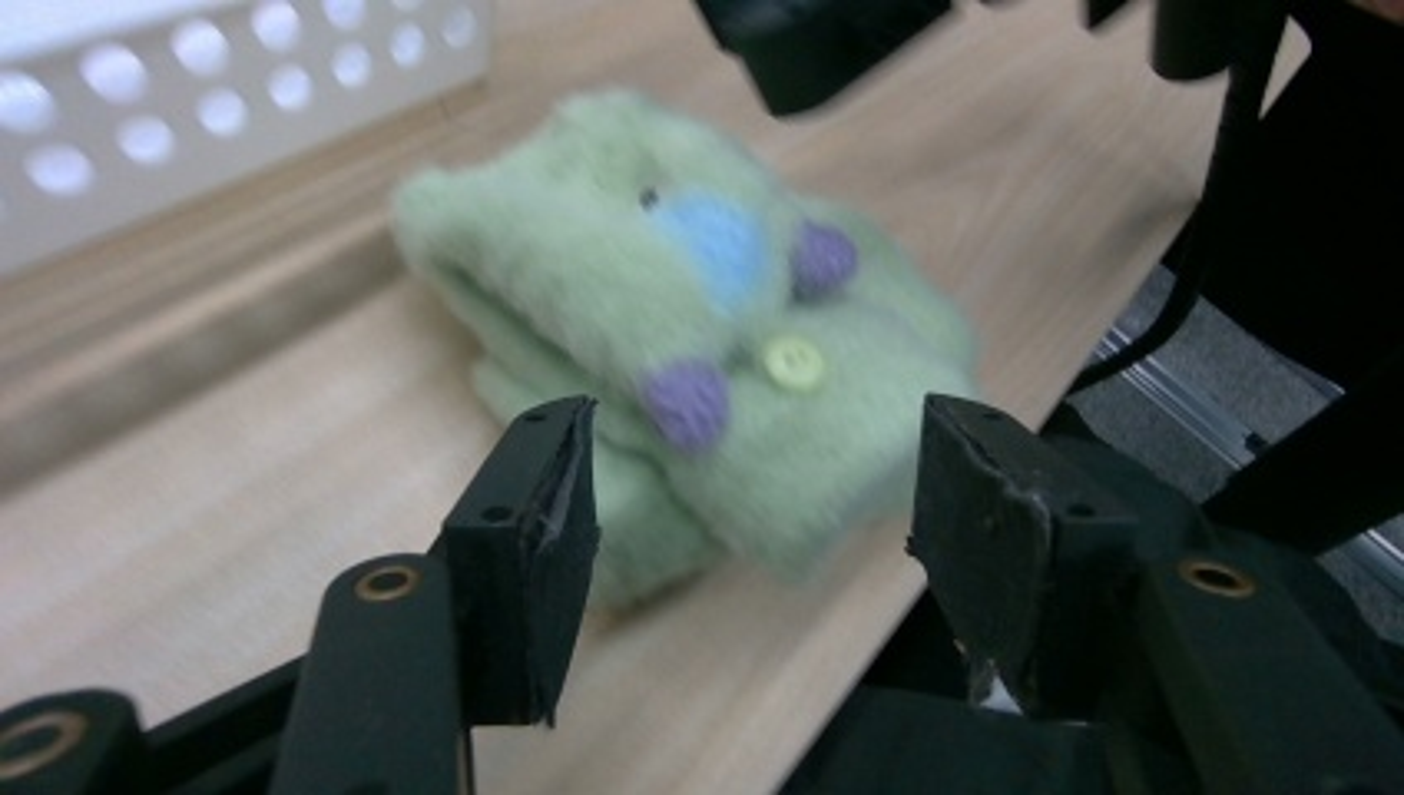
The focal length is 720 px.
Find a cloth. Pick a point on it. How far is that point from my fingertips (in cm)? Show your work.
Where the fingertips would meet: at (763, 445), depth: about 11.4 cm
Cloth: at (697, 382), depth: about 12.1 cm
Forward = object depth - fingertip depth = 12.1 - 11.4 = 0.7 cm
Right of the fingertips: about -1.0 cm
Down from the fingertips: about -1.0 cm
Distance = sqrt(forward^2 + right^2 + down^2) = sqrt(0.7^2 + (-1.0)^2 + (-1.0)^2) = 1.6 cm
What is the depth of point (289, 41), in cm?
14.3
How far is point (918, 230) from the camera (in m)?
0.226
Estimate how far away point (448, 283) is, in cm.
14.3
